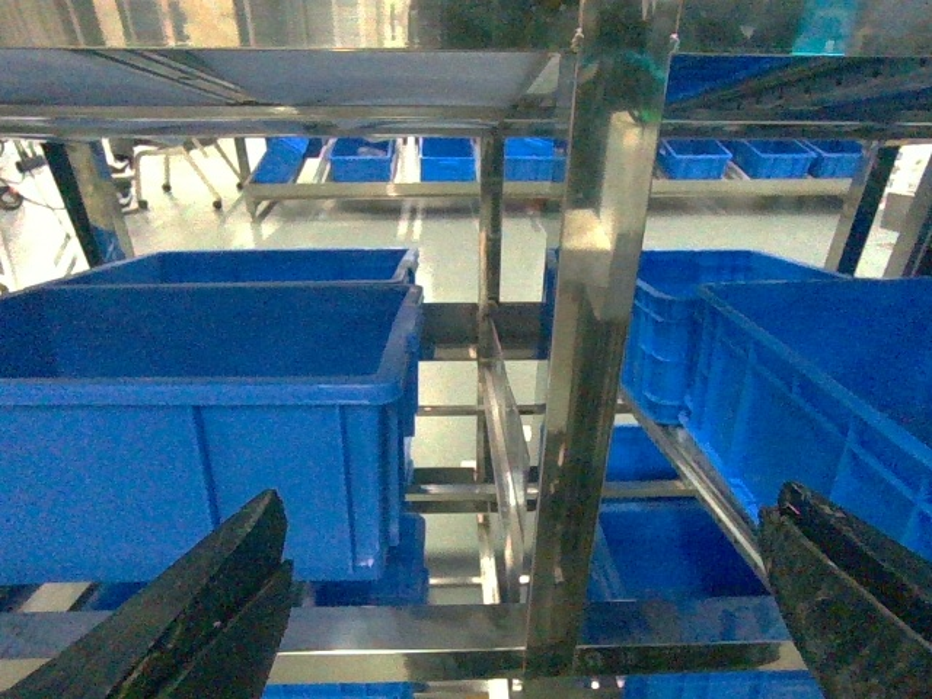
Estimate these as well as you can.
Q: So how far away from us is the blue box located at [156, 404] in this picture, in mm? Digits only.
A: 388
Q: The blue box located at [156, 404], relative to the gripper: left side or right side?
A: left
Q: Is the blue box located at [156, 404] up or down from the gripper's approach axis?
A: down
